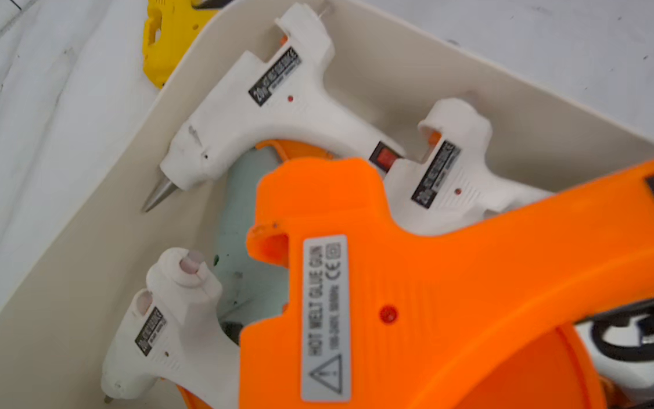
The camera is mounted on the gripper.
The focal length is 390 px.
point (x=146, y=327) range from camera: 16.1 centimeters
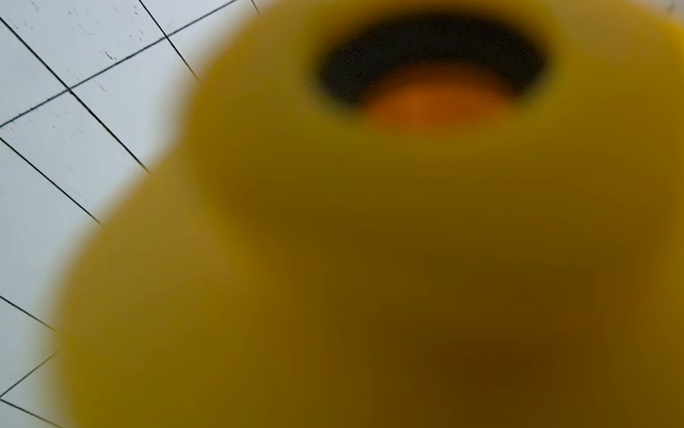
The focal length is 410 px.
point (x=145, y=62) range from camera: 36.4 centimeters
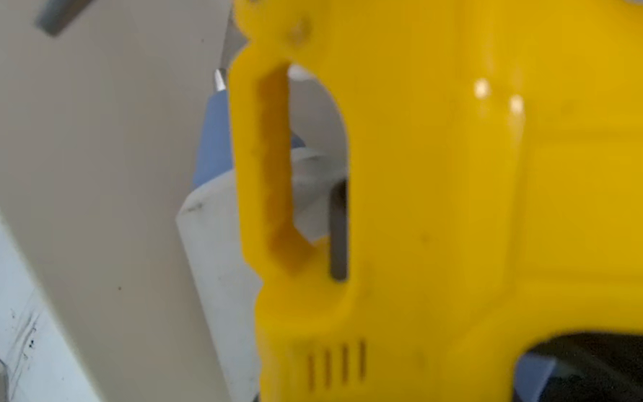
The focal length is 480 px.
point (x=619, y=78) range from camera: 4.7 centimeters
